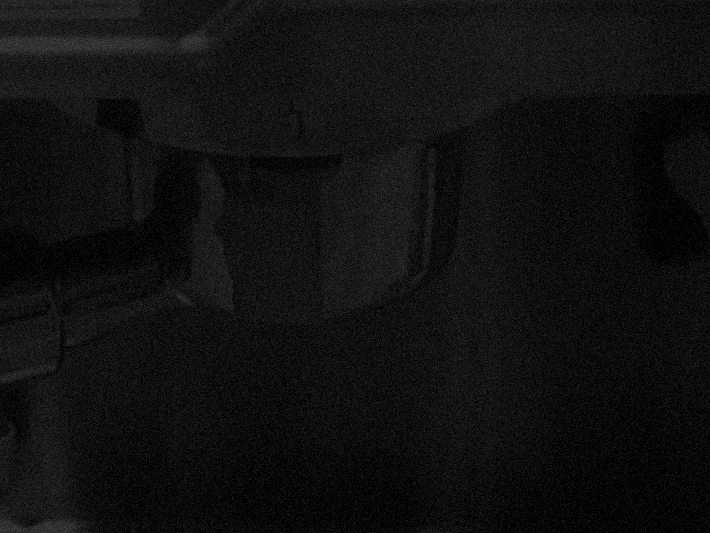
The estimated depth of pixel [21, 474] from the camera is 36 cm.
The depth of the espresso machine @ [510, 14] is 18 cm.
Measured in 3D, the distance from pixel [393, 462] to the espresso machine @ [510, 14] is 19 cm.
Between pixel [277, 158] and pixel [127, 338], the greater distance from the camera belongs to pixel [127, 338].
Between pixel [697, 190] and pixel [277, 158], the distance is 13 cm.
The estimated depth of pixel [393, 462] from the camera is 35 cm.
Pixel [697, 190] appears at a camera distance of 32 cm.
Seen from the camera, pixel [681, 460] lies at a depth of 35 cm.
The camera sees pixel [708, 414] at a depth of 35 cm.
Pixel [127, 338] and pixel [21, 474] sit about 5 cm from each other.
